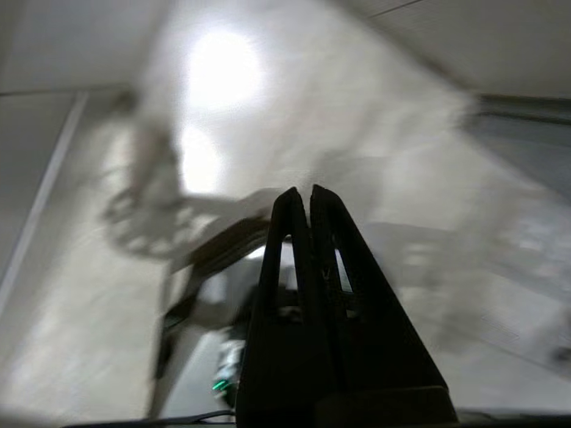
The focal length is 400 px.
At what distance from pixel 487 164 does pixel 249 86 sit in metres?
0.678

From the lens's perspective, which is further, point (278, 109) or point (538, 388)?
point (538, 388)

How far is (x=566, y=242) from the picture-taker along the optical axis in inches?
47.22

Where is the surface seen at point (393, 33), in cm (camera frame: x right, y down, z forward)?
(25.3, -42.4, 93.0)

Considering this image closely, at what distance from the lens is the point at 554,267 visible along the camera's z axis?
122.9 cm

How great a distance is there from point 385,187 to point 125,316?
2.489 feet

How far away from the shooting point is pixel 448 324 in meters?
1.242

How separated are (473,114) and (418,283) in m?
0.498

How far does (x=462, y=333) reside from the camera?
126.4cm

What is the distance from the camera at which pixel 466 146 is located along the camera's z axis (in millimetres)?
1056

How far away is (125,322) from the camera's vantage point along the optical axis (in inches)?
39.84

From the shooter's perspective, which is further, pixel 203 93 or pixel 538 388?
pixel 538 388

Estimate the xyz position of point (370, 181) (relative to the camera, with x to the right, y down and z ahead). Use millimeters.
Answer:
(225, -86, 1047)

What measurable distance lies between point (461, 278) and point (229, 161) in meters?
0.779

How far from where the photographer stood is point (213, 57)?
88.7 cm

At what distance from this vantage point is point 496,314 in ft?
4.139

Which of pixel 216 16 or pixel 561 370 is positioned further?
pixel 561 370

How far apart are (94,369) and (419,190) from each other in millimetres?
996

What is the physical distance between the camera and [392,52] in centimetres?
94.6

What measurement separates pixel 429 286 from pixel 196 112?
0.828 metres

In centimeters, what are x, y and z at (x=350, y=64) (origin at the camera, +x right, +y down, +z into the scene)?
(15.4, -35.4, 94.1)
